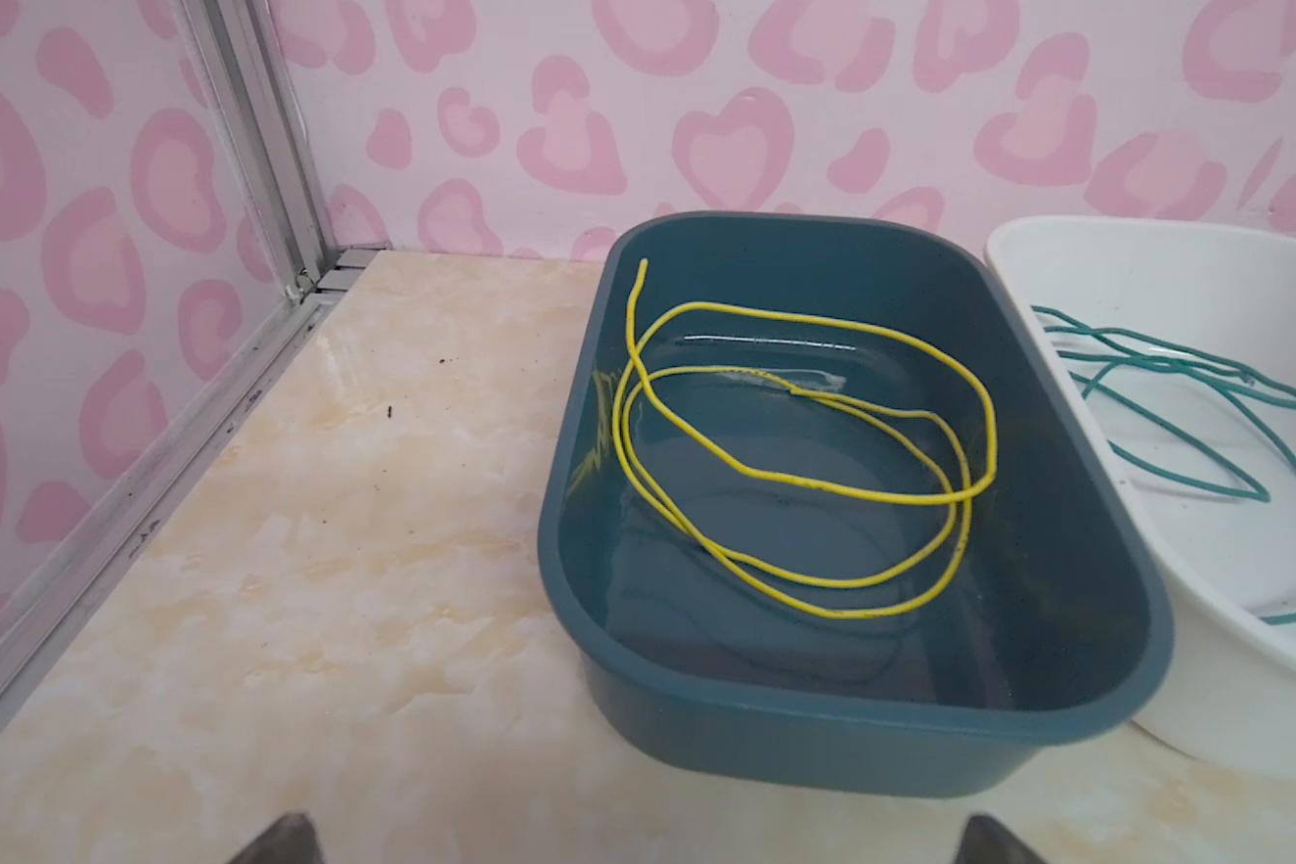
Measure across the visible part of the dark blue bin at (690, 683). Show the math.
Actual size ≈ 16.2 cm
Edge pixels: (548, 480), (1133, 528)
Size in pixels = √((1133 - 548)² + (528 - 480)²) = 587 px
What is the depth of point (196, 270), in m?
0.392
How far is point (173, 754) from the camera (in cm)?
20.5
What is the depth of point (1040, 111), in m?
0.377
